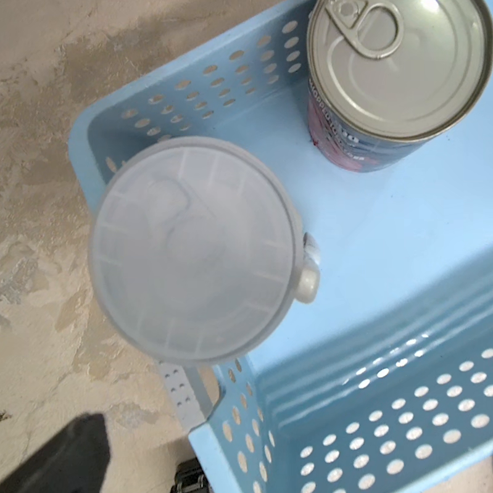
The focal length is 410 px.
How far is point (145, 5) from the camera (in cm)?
27.5
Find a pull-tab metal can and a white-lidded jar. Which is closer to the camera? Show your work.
Pull-tab metal can: at (401, 27), depth ~ 16.0 cm
White-lidded jar: at (203, 266), depth ~ 12.1 cm
Depths: 12.1 < 16.0
Answer: white-lidded jar
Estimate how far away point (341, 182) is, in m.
0.266
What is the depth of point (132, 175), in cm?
12.3
